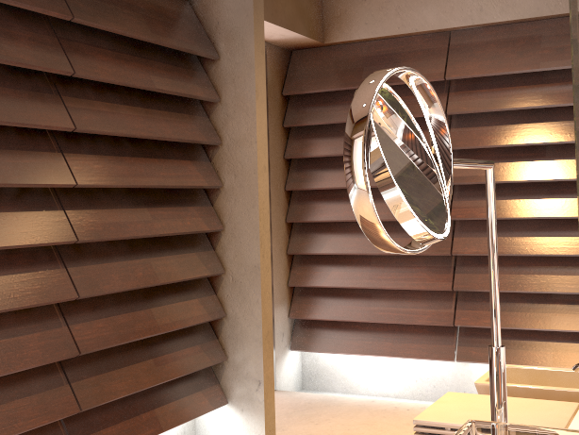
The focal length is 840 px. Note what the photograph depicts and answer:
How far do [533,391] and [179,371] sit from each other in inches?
52.9

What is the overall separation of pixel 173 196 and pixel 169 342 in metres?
0.60

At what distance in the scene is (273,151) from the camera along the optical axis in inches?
192

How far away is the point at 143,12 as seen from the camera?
10.7 feet

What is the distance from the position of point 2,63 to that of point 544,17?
2.98m

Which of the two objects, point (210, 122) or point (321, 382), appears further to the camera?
point (321, 382)

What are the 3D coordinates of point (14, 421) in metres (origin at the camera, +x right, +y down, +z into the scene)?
(-0.84, 0.62, 2.55)

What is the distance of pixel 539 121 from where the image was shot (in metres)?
4.40

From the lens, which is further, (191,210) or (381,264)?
(381,264)

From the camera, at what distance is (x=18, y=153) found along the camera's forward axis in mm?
2621

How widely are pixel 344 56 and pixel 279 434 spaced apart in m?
2.21

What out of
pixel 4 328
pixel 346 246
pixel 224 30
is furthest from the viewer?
pixel 346 246

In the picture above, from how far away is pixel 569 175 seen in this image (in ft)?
14.1

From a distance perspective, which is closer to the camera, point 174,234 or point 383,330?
point 174,234

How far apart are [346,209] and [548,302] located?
1190 millimetres

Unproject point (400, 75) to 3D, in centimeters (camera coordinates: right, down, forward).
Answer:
(11, -14, 84)

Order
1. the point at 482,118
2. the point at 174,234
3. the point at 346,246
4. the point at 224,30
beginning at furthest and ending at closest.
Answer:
the point at 346,246 > the point at 482,118 > the point at 224,30 > the point at 174,234

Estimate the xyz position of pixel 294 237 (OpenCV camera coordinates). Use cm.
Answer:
(3, 12, 501)

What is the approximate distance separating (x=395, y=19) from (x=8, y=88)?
270 cm

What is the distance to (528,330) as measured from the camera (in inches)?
177

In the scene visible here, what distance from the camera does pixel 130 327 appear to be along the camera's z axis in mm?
3092

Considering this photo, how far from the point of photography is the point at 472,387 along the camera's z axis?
471 cm

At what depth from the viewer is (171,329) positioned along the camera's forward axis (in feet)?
10.8
